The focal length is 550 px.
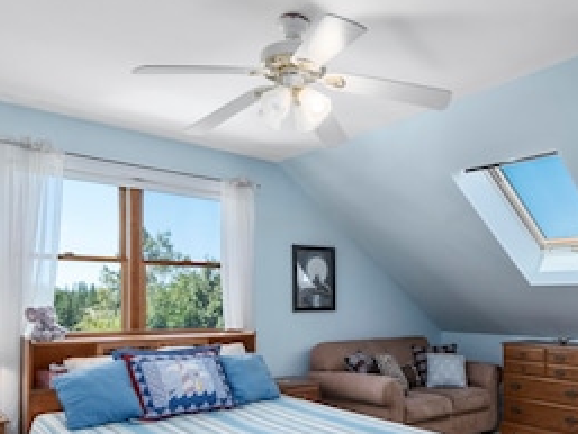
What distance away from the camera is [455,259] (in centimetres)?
479

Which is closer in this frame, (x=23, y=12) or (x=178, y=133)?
(x=23, y=12)

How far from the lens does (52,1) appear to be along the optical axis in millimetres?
2567

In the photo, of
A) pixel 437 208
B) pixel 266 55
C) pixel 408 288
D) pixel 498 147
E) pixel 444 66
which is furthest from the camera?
pixel 408 288

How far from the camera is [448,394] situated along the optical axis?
15.1 ft

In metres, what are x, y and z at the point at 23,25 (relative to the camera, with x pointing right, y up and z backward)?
(-1.20, 0.83, -2.78)

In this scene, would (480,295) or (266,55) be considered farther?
(480,295)

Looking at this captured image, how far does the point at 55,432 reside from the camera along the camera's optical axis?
9.01 ft

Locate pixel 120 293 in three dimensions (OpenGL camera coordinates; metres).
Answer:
(-1.21, -0.59, -4.06)

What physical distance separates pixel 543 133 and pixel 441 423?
2.49 m

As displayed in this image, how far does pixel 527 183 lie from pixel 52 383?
3552 mm

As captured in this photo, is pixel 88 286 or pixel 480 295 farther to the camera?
pixel 480 295

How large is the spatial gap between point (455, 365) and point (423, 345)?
633 mm

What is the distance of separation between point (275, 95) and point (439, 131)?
5.66ft

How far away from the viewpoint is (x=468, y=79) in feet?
10.6

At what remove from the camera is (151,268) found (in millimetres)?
4219

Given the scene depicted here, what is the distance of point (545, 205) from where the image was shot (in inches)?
169

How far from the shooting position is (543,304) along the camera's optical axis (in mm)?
4627

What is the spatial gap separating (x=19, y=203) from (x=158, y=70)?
1.79 meters

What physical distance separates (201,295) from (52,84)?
182 centimetres

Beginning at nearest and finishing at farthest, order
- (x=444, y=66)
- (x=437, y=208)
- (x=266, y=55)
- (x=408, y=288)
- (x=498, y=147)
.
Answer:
(x=266, y=55), (x=444, y=66), (x=498, y=147), (x=437, y=208), (x=408, y=288)

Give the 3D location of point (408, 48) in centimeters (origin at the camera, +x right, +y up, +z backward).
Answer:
(60, 79, -285)

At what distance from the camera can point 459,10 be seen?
8.18ft
